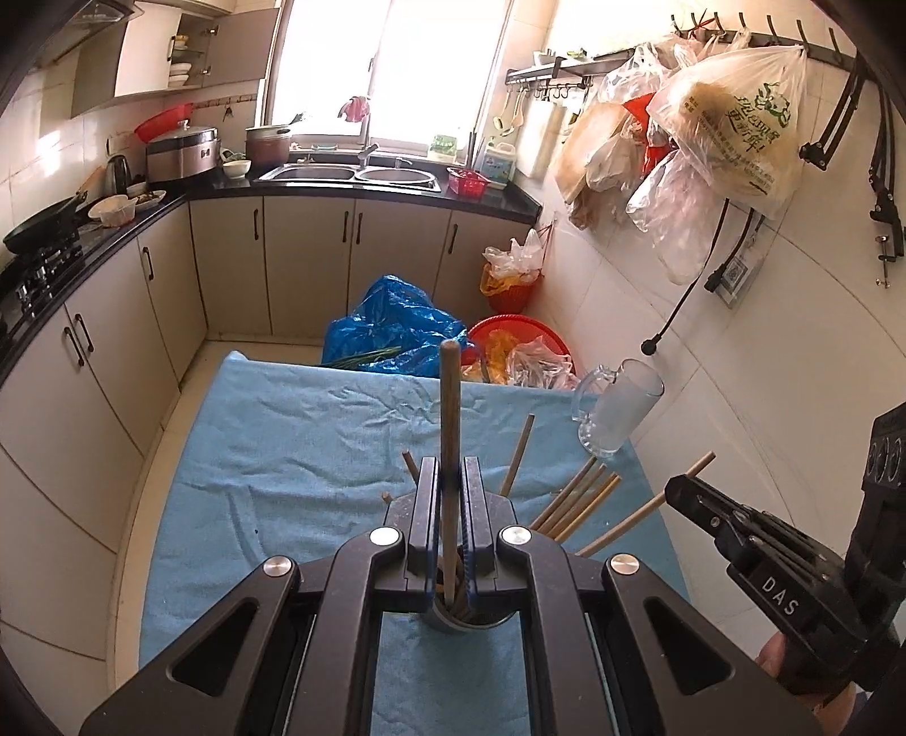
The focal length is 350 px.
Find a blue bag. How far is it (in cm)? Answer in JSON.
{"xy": [396, 322], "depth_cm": 85.1}
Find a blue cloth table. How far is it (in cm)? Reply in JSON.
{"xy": [317, 429], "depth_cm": 44.1}
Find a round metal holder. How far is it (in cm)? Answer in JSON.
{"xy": [466, 620], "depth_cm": 23.2}
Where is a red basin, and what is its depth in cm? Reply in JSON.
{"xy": [521, 334], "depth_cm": 96.5}
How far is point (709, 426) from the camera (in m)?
0.50
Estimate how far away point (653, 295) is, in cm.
66.9
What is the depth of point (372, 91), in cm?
125.1
